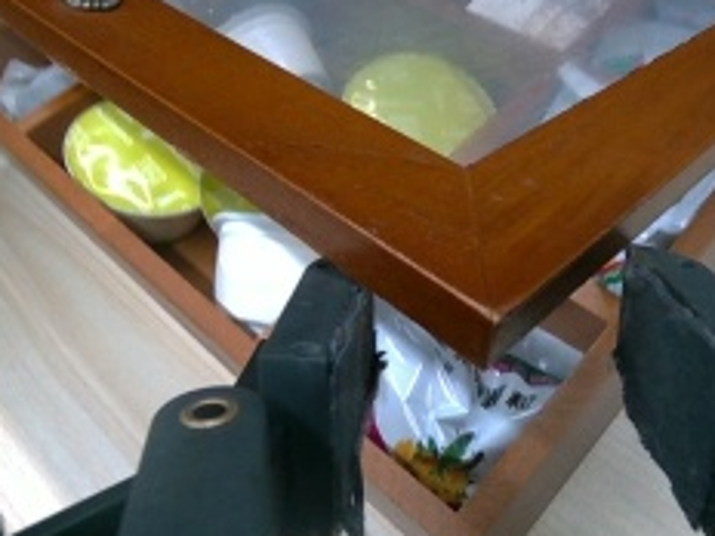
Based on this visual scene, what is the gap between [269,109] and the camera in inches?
4.11

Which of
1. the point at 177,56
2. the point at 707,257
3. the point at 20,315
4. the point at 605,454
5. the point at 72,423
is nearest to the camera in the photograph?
the point at 177,56

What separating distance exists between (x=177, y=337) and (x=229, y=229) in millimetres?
56

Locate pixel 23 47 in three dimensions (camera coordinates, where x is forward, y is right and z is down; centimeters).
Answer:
(27.5, -12.9, -8.6)

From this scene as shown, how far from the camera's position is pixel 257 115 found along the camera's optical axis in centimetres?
10.3

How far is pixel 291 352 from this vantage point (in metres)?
0.071

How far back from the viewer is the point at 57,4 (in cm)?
15.1

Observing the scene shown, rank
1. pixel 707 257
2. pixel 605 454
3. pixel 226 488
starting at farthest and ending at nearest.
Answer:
pixel 605 454 > pixel 707 257 > pixel 226 488

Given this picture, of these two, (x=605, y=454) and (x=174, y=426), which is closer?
(x=174, y=426)

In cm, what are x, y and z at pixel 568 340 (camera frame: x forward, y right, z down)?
(16.1, 5.2, 1.8)

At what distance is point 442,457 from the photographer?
156 millimetres

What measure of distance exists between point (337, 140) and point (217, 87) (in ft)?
0.094

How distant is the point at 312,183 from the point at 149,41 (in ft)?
0.208

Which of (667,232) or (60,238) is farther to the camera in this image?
(60,238)

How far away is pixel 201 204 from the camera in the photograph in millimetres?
219

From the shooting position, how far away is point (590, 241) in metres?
0.081

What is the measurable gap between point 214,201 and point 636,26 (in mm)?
135

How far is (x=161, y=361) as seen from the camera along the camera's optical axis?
22.9cm

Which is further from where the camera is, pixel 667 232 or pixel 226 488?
pixel 667 232

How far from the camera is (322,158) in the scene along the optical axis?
93mm

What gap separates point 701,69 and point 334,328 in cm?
12.5

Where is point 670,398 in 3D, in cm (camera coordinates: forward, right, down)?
(7.8, 3.8, 1.6)
